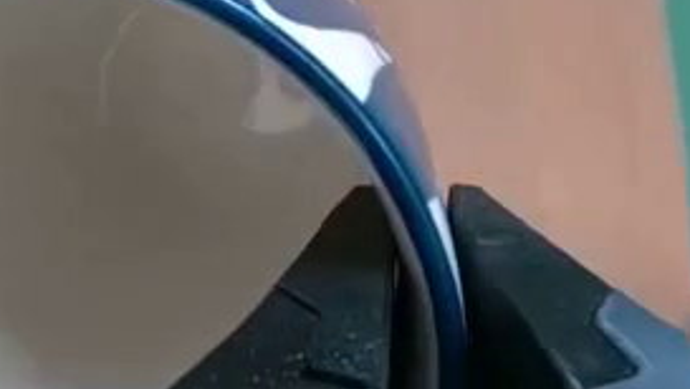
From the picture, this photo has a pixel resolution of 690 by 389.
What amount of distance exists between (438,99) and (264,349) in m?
0.124

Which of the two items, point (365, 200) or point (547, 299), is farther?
point (365, 200)

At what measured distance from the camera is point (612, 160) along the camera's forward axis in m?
0.181

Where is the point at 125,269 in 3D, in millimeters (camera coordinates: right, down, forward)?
(-33, 11, 126)

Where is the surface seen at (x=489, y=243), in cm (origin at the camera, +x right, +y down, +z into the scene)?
(1.5, 0.5, 8.7)

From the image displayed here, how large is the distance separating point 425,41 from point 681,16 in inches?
6.71

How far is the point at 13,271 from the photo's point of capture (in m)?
0.122

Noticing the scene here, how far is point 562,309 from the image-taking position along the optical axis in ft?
0.239

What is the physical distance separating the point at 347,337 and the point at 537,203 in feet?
0.411

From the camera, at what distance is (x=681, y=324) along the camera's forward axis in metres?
0.189

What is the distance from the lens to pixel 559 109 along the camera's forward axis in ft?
0.591

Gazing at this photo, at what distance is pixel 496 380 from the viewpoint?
0.268 feet

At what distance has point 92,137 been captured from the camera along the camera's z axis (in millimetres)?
120

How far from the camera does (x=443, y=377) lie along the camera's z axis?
0.270 feet

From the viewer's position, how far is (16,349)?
121 millimetres

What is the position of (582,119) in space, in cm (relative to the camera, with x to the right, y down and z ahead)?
(5.2, -1.7, 18.0)

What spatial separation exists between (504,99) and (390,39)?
0.094ft

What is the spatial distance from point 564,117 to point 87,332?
10.9 cm

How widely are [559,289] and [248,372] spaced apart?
0.099 feet
